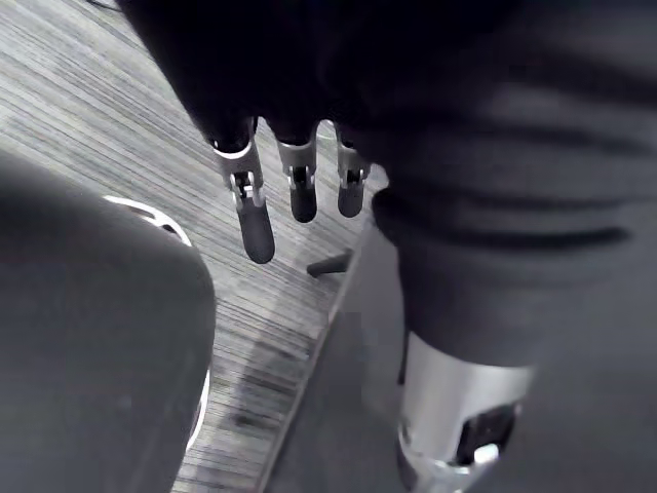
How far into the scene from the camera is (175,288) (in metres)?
0.12

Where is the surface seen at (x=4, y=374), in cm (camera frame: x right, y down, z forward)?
(-8.1, 2.9, 7.4)

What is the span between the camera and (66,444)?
8.4 centimetres

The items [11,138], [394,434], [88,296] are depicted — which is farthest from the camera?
[11,138]

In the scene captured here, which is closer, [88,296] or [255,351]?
[88,296]

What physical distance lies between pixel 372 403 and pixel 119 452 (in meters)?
0.23

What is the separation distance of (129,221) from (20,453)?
0.241 ft

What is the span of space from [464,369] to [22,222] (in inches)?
4.68

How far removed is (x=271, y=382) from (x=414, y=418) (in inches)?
22.41

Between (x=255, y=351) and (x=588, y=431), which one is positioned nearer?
(x=588, y=431)

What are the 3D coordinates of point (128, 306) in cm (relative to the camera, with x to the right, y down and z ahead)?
(-6.9, 1.7, 10.3)

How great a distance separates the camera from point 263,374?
0.59 meters

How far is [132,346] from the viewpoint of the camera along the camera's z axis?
0.335 feet

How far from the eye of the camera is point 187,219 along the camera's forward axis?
55.3 centimetres

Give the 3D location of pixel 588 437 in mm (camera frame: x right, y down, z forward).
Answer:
(127, 92, 157)

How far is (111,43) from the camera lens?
20.44 inches

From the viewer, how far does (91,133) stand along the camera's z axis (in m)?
0.50

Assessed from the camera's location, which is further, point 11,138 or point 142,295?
point 11,138

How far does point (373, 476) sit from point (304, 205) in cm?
22.4

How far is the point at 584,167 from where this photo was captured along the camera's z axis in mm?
44

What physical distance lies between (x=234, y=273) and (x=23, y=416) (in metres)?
0.52

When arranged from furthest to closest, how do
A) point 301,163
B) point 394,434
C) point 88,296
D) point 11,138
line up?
1. point 11,138
2. point 394,434
3. point 301,163
4. point 88,296

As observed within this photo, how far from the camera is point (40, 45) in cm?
47.4
